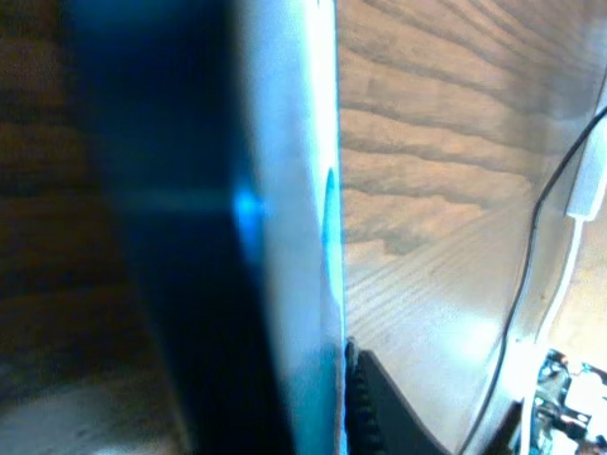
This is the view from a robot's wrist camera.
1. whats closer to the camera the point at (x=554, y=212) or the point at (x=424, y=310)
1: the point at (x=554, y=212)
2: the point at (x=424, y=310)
2
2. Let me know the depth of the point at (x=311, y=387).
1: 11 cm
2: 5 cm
1
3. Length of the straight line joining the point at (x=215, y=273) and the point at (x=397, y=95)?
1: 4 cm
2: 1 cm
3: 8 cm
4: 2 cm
3
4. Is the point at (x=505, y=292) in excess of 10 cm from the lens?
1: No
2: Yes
2
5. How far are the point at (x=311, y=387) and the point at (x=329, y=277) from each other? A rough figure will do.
3 cm
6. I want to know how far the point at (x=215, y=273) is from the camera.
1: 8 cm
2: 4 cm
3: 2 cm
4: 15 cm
1
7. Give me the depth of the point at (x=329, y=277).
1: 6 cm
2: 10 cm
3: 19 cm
2
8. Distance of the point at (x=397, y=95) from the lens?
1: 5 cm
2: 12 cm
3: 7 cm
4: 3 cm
2
